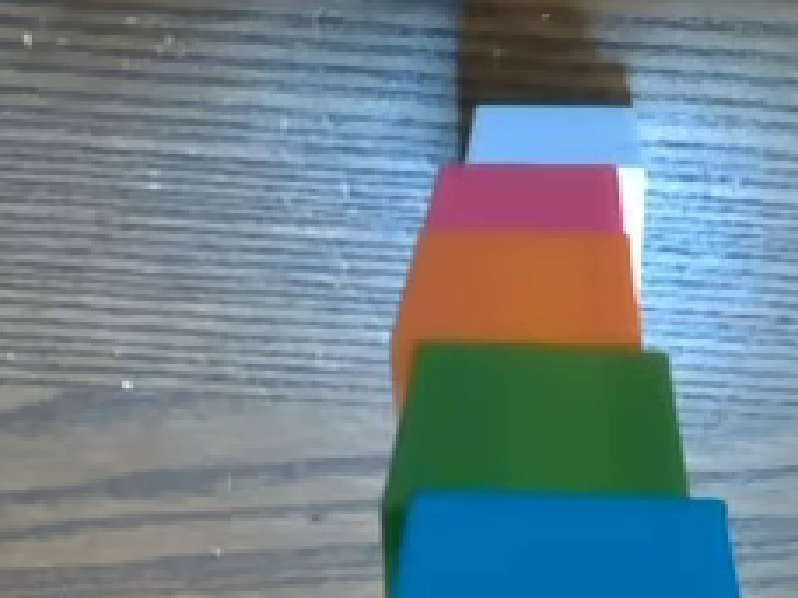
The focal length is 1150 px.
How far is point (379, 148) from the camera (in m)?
0.189
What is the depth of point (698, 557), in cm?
9.3
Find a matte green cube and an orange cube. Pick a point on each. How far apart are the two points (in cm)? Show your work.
Matte green cube: pixel (533, 421), depth ≈ 10.8 cm
Orange cube: pixel (505, 285), depth ≈ 12.6 cm
Difference across the image ≈ 1.4 cm
Depth difference = 12.6 − 10.8 = 1.8 cm
Total distance = √(difference across the image² + depth difference²) = √(1.4² + 1.8²) = 2.3 cm
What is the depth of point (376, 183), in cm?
19.1
